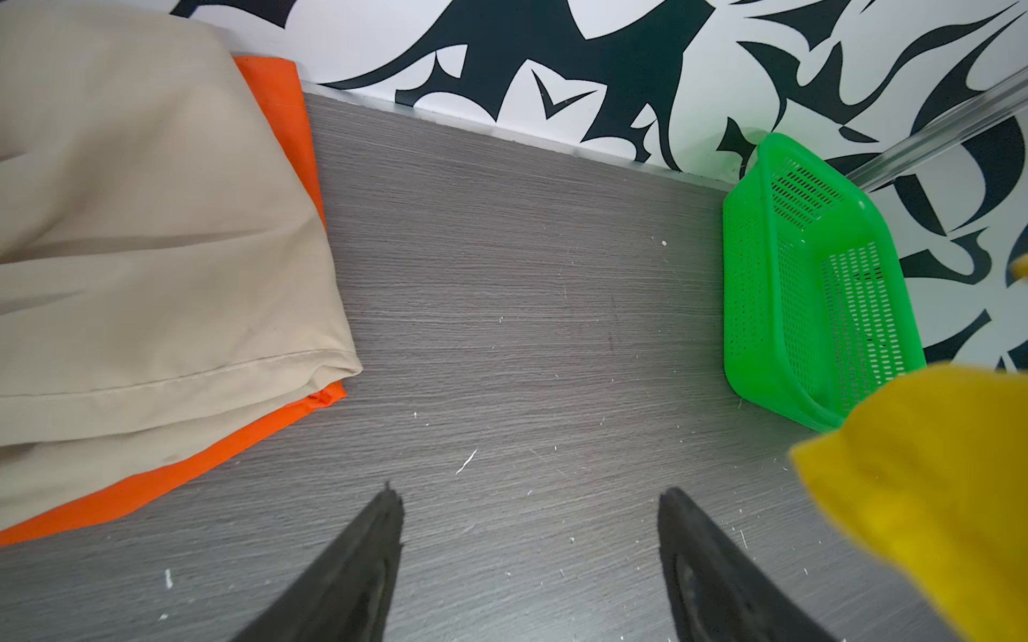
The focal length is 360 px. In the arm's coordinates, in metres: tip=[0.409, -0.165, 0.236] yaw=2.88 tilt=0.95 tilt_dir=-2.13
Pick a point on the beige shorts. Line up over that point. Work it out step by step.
Beige shorts: pixel (140, 250)
Where the gripper would land: (414, 493)
Offset right in the image ~ -0.174 m
Offset up in the image ~ 0.120 m
Image right, in the arm's axes = (cos(yaw), sin(yaw)) = (cos(2.88), sin(2.88)) = (-0.966, 0.259)
Image up, in the arm's axes = (-sin(yaw), cos(yaw)) = (-0.259, -0.966)
Move = offset right * image right + offset up * image up = -0.174 * (-0.966, 0.259) + 0.120 * (-0.259, -0.966) = (0.137, -0.161) m
New position = tip + move = (0.409, -0.165) + (0.137, -0.161) = (0.546, -0.326) m
Distance to move = sqrt(0.137**2 + (-0.161)**2) = 0.211 m
Lined up to begin with (within 0.02 m)? 0.211 >= 0.02, so no
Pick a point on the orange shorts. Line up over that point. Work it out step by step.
Orange shorts: pixel (279, 111)
Where the gripper would land: (414, 493)
Offset right in the image ~ -0.150 m
Offset up in the image ~ 0.279 m
Image right, in the arm's axes = (cos(yaw), sin(yaw)) = (cos(2.88), sin(2.88)) = (-0.966, 0.259)
Image up, in the arm's axes = (-sin(yaw), cos(yaw)) = (-0.259, -0.966)
Move = offset right * image right + offset up * image up = -0.150 * (-0.966, 0.259) + 0.279 * (-0.259, -0.966) = (0.073, -0.308) m
New position = tip + move = (0.409, -0.165) + (0.073, -0.308) = (0.482, -0.473) m
Distance to move = sqrt(0.073**2 + (-0.308)**2) = 0.317 m
Lined up to begin with (within 0.02 m)? 0.317 >= 0.02, so no
